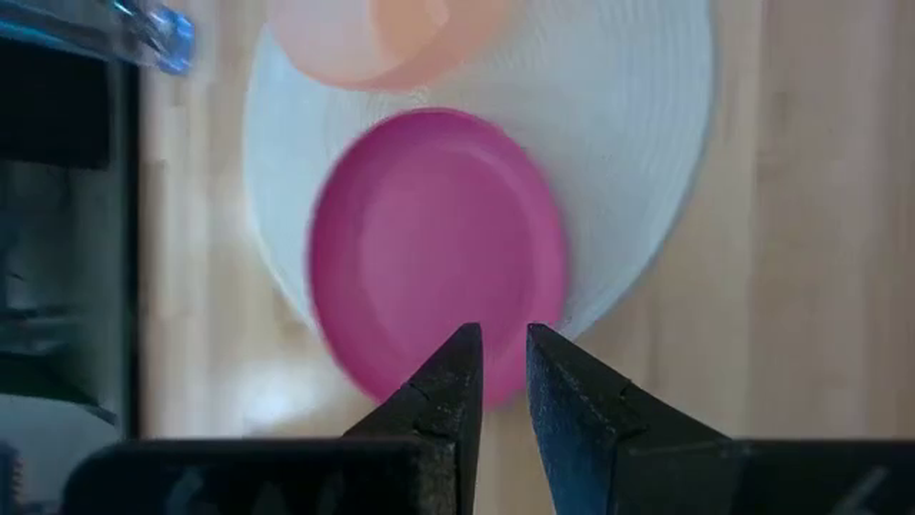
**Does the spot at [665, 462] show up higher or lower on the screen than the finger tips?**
lower

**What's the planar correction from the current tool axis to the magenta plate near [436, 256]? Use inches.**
left by 1.1 inches / down by 1.9 inches

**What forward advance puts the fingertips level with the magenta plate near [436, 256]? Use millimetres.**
198 millimetres

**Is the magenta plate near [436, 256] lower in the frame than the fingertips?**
no

